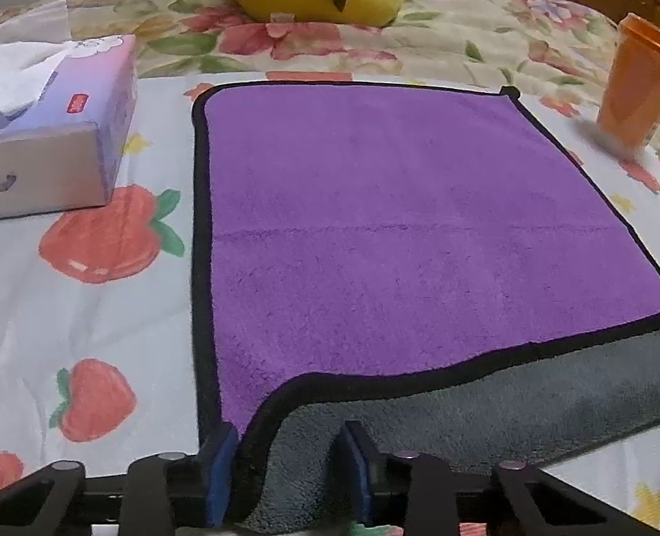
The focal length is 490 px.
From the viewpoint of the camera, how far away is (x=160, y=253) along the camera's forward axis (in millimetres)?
229

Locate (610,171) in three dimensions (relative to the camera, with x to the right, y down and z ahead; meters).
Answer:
(0.253, -0.093, 0.378)

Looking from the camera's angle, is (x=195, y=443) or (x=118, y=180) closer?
(x=195, y=443)

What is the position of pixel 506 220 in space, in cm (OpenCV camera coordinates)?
(10.8, -3.1, 28.4)

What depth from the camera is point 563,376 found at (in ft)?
0.620

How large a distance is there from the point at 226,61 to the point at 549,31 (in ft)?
2.205

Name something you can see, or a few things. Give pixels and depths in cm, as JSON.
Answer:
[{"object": "tissue box", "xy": [47, 145], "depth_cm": 21.6}, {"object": "orange lidded cup", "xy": [642, 87], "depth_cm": 35.2}, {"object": "purple towel", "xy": [392, 210], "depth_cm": 27.2}]

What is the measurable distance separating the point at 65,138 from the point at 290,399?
179 millimetres

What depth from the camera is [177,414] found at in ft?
0.555

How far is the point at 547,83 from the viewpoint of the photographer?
0.549 metres

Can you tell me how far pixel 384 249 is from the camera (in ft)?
0.813

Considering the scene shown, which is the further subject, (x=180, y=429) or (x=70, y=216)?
(x=70, y=216)

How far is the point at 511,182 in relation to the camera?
1.039ft

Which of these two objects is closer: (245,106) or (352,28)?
(245,106)

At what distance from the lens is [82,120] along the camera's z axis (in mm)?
217

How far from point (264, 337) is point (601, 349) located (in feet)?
0.532

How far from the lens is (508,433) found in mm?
163

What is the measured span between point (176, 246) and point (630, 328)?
242 millimetres
